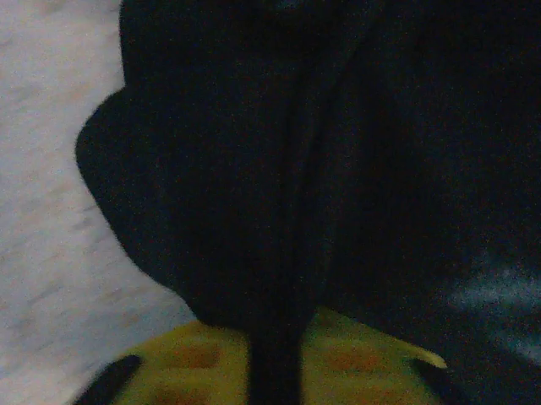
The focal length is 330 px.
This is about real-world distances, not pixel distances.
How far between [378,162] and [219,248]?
4.6 cm

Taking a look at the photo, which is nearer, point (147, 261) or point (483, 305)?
point (147, 261)

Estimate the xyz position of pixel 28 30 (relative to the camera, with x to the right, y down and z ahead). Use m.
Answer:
(-0.049, -0.035, 0.066)

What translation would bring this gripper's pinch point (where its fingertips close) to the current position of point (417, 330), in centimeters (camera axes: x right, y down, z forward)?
(4.2, 0.4, 0.4)

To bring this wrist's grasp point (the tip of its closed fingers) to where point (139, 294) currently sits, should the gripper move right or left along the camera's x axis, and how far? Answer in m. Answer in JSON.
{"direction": "left", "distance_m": 0.036}

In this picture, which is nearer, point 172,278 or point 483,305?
point 172,278

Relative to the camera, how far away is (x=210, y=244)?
0.08 metres

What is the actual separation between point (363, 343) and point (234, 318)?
1.17 inches

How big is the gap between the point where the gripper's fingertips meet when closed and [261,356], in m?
0.02

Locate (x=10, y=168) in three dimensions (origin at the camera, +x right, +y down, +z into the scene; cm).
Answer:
(-5.7, -0.7, 7.2)

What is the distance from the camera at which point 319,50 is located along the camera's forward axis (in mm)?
76

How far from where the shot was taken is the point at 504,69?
8.8 cm

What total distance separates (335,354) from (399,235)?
39 mm

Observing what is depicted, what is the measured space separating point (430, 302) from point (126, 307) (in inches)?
3.35

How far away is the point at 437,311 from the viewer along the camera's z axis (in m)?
0.10

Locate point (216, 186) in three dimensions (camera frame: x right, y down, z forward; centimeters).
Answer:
(-1.3, -0.4, 7.8)

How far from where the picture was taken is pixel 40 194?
75mm

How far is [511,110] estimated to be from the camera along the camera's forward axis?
91 millimetres

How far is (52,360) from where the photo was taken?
8.6 centimetres

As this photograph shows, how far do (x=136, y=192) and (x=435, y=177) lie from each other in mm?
77

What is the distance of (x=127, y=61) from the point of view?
7.1cm

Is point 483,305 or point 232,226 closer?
point 232,226

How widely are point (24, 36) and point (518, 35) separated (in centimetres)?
11.8

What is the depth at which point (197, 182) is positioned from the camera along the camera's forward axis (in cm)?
7.7
